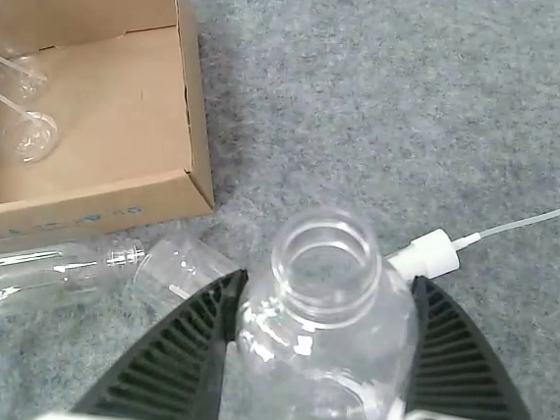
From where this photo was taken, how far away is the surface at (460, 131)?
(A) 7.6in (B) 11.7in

B

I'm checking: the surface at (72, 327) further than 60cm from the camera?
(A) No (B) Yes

A

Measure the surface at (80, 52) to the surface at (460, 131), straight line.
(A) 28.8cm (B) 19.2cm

A

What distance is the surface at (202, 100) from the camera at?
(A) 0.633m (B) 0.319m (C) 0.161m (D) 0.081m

B

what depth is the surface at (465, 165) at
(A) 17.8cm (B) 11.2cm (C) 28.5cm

C

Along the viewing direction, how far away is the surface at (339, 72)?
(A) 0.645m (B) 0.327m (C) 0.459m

B

